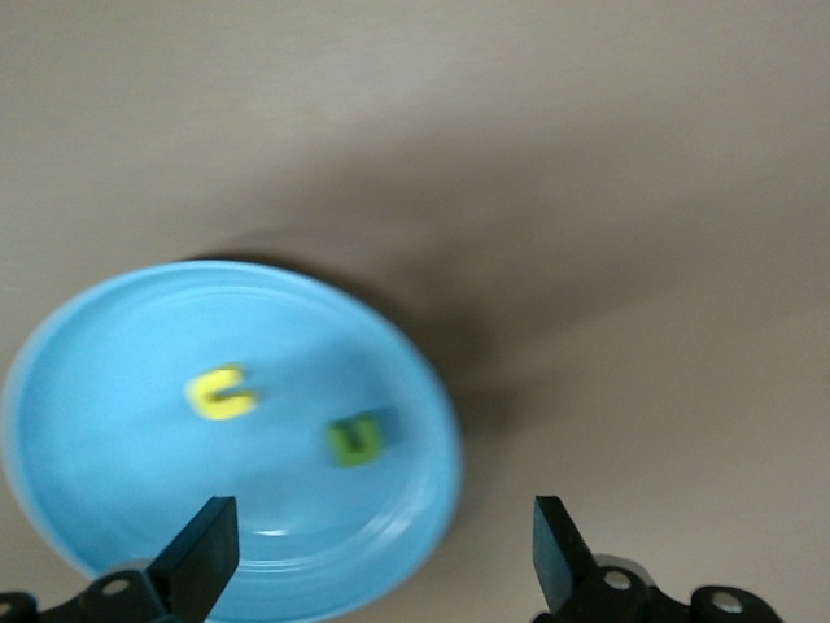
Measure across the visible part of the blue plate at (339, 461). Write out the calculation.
True size ~ 19.5 cm
Edges: (19, 358), (449, 519)
Size in the image = sqrt((449 - 19)**2 + (519 - 358)**2) = 459 px
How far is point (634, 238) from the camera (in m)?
0.22
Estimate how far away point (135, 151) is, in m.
0.20
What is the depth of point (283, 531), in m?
0.26
